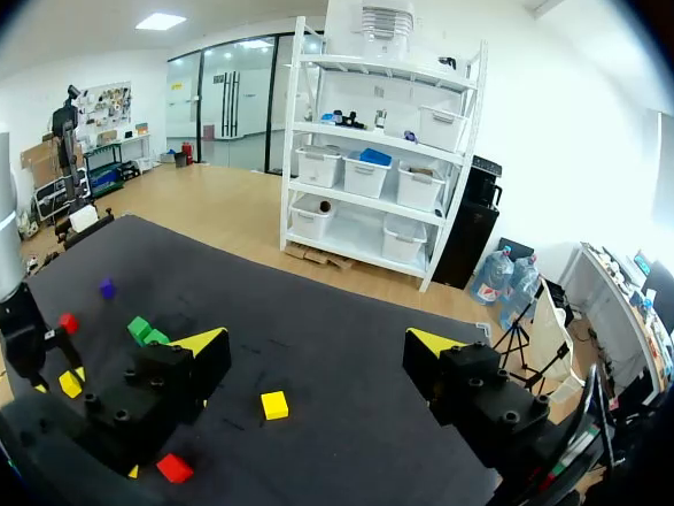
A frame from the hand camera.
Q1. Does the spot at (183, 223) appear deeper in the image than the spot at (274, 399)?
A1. Yes.

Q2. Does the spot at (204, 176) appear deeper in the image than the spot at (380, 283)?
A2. Yes.

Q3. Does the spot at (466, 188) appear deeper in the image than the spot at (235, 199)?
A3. No.

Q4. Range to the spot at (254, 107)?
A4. 3.01 m.

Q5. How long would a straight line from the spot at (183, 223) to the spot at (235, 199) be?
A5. 0.74 m.

